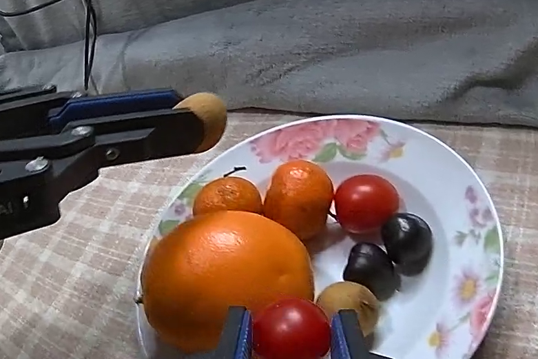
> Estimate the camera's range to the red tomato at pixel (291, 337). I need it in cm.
Approximately 11.8 centimeters.
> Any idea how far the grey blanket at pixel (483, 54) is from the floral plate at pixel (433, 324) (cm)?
Around 16.9 centimeters, point to point.
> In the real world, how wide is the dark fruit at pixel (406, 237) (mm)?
Looks like 23 millimeters.
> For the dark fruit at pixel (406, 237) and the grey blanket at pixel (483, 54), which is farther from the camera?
The grey blanket sits farther back.
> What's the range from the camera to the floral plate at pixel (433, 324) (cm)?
About 16.4 centimeters.
